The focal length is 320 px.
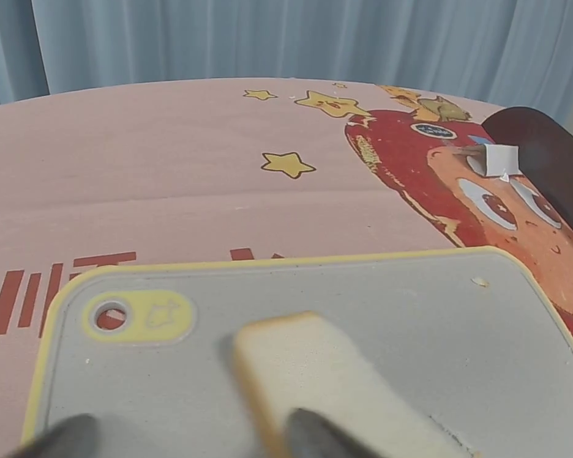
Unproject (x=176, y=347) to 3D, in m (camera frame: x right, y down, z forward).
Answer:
(-0.038, 0.043, 0.105)

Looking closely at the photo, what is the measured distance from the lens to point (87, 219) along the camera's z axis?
153 mm

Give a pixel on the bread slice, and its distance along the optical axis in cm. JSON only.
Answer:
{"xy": [340, 396], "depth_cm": 10.3}

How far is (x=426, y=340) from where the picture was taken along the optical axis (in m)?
0.13

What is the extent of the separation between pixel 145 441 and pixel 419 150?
12.35 inches

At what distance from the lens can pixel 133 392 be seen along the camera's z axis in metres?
0.09

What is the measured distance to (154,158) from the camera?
21.4 centimetres

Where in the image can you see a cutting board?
(549, 367)

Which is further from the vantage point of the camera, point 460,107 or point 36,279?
point 460,107

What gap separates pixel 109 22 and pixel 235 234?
31.68 inches

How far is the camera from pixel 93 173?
19.0cm

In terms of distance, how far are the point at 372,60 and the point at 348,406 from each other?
1120 millimetres

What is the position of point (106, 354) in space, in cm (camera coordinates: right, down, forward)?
(-6.2, 4.5, 9.5)

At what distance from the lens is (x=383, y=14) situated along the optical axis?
0.92 meters

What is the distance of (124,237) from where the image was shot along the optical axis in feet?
0.48

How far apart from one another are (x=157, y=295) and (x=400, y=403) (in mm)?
101

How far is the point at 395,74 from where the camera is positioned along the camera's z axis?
1.05 metres

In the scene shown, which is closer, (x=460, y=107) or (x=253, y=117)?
(x=253, y=117)

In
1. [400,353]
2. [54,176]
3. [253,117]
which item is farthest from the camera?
[253,117]
